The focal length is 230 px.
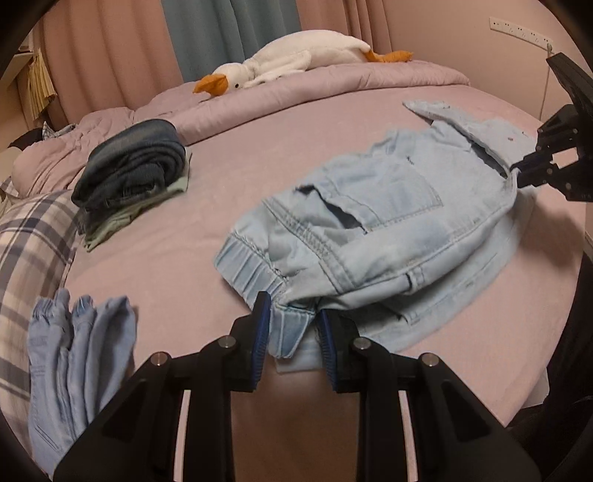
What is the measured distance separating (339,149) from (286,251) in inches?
8.60

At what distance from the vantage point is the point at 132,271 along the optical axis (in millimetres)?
212

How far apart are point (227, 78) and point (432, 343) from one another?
0.799 metres

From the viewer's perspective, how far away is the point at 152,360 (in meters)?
0.060

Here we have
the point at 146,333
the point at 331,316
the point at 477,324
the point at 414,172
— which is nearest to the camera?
the point at 331,316

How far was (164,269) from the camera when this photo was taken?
0.205m

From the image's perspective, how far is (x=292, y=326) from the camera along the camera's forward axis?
0.363 ft

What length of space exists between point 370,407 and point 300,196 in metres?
0.150

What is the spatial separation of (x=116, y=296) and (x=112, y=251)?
3.88 inches

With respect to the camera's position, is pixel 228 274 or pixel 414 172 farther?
pixel 414 172

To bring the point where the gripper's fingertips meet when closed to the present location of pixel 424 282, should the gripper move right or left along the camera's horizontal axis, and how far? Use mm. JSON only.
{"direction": "right", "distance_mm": 65}

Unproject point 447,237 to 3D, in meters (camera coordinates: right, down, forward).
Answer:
(0.085, -0.003, 0.108)

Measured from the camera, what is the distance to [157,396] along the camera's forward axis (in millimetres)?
46

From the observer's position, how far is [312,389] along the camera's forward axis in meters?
0.116

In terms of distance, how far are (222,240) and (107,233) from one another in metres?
0.238

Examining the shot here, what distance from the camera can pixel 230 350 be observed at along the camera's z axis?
0.070m

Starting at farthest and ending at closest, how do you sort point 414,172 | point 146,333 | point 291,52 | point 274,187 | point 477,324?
point 291,52 > point 274,187 > point 414,172 > point 146,333 > point 477,324

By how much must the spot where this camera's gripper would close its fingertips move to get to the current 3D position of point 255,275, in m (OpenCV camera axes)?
(-0.026, -0.014, 0.010)

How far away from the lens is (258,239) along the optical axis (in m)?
0.151

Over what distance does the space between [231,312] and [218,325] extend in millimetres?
14

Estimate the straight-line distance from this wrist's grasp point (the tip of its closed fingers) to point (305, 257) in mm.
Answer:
28

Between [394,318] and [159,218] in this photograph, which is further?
[159,218]

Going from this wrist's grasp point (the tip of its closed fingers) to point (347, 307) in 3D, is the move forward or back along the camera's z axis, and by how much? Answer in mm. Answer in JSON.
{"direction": "back", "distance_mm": 31}

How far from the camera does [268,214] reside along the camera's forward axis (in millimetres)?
163

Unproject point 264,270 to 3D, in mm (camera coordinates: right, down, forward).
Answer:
(-20, 17, 141)

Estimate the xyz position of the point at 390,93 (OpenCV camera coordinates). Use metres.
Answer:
(0.256, -0.408, 0.488)

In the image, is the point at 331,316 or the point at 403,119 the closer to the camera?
the point at 331,316
